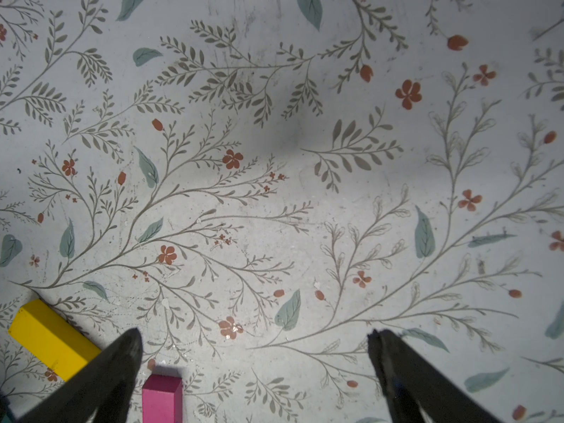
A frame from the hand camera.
camera range to the surface at (467, 389) ... 19 centimetres
camera range to the surface at (104, 103) ... 17 centimetres
camera range to the surface at (345, 74) ... 17 centimetres
camera range to the surface at (211, 39) ... 16 centimetres
camera range to the surface at (110, 357) ... 7 centimetres
